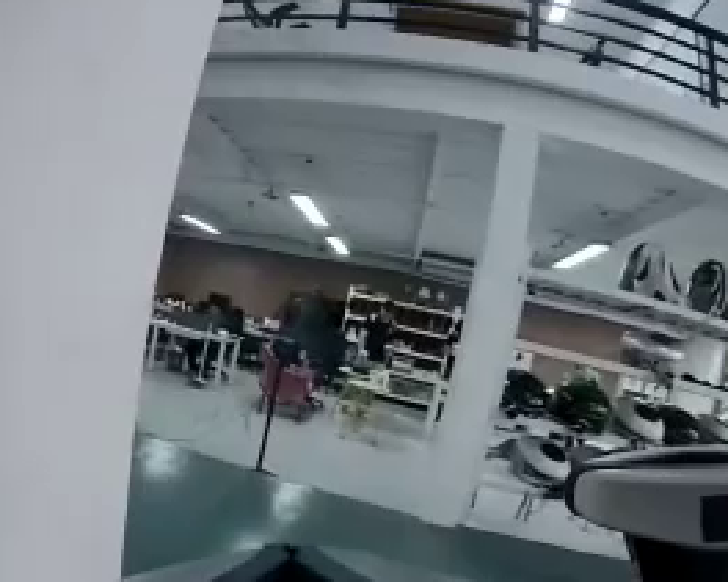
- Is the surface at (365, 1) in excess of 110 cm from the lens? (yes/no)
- Yes
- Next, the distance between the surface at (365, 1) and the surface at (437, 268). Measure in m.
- 2.541 m
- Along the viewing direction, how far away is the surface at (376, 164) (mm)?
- 3441 mm
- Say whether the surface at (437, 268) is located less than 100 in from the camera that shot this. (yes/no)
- No
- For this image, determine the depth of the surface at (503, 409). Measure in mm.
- 2293 mm
